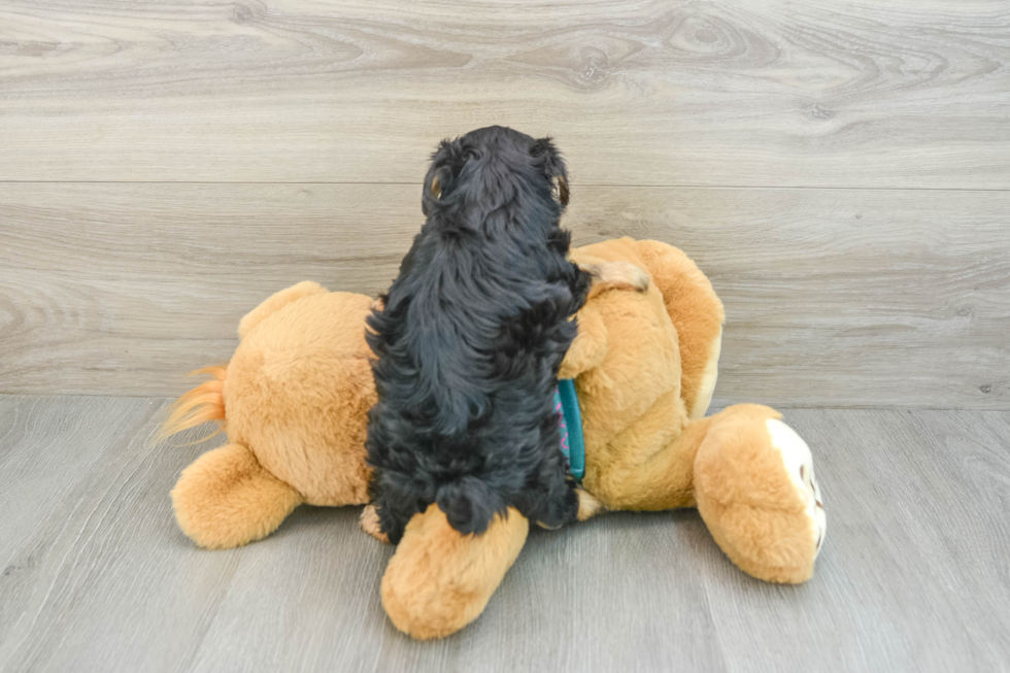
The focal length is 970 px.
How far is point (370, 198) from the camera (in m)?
0.798
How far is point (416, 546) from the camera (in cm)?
60.3
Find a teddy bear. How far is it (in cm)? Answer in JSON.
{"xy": [616, 418], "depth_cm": 66.1}
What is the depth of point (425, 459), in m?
0.593
